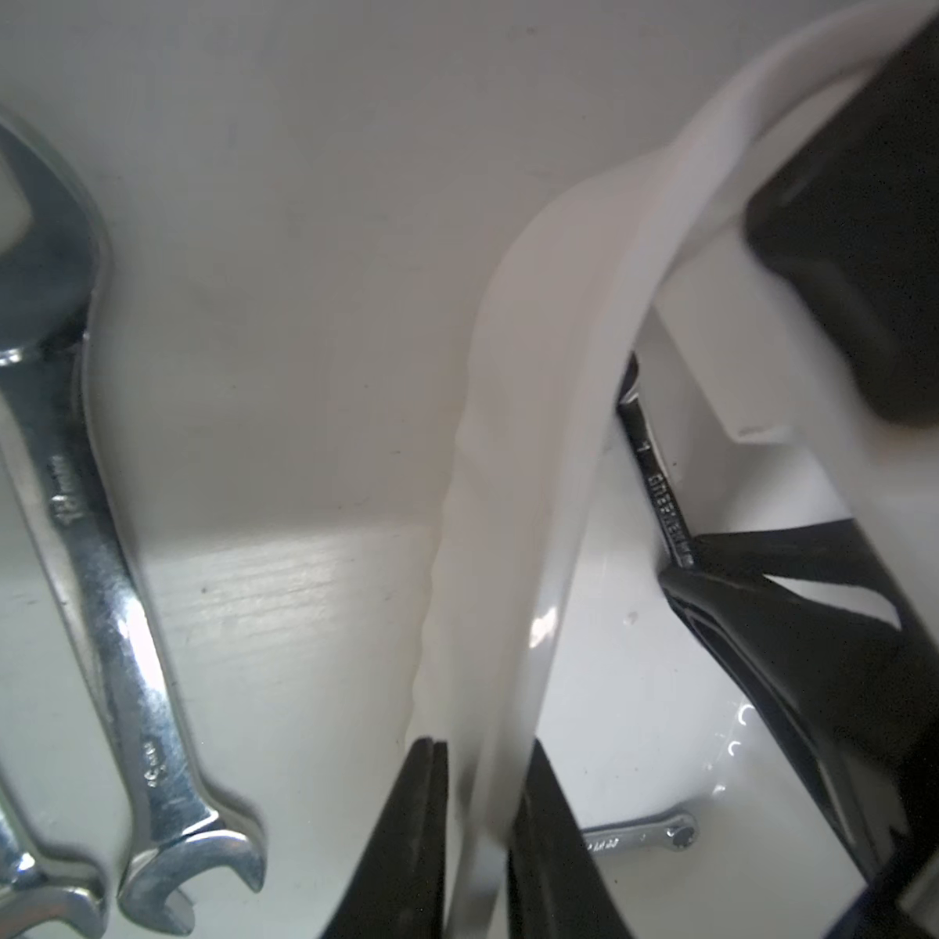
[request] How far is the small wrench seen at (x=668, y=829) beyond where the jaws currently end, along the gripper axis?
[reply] Roughly 57 millimeters.
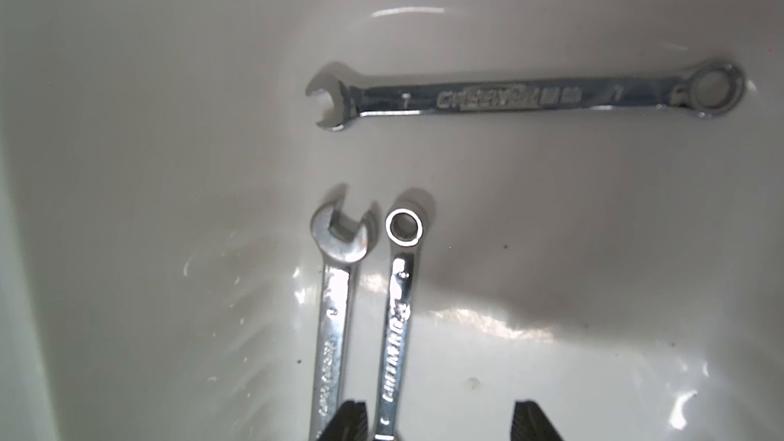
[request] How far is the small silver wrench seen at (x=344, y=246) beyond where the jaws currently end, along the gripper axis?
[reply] Roughly 38 millimeters.
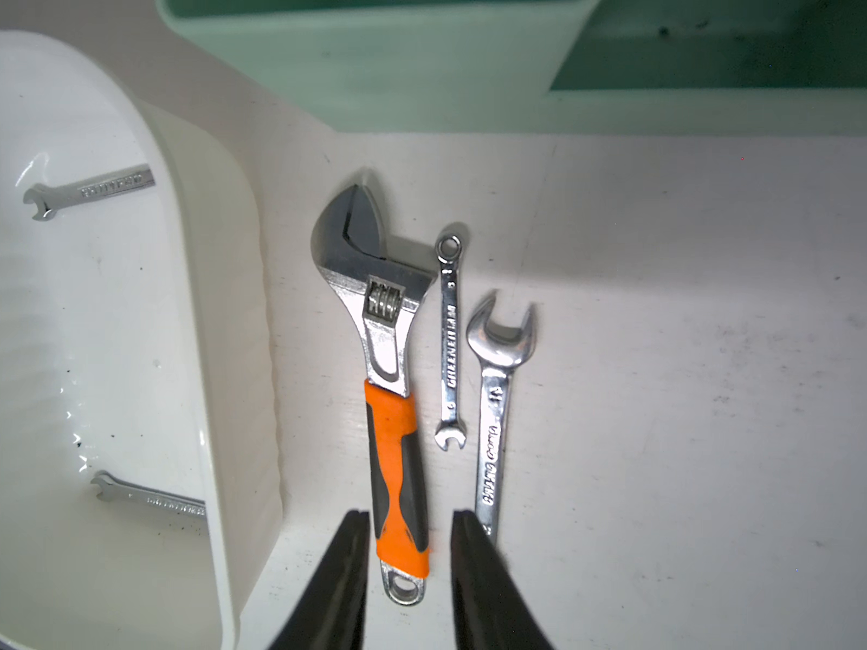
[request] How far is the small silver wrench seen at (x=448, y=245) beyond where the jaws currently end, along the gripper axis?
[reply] Roughly 92 millimeters.
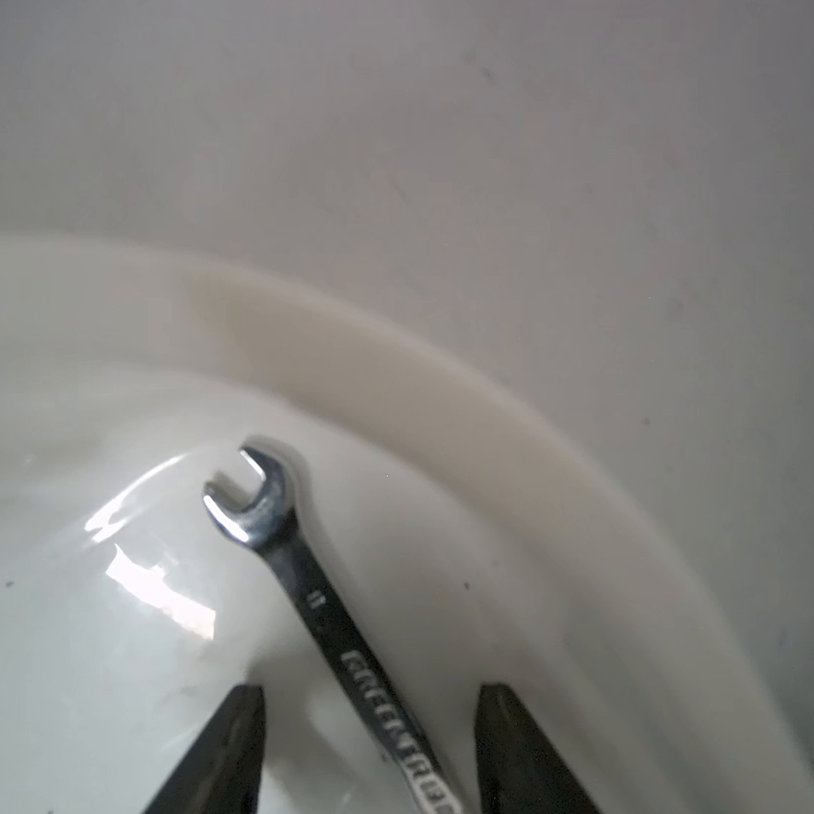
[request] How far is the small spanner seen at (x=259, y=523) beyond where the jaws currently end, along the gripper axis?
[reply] Roughly 8 millimeters.
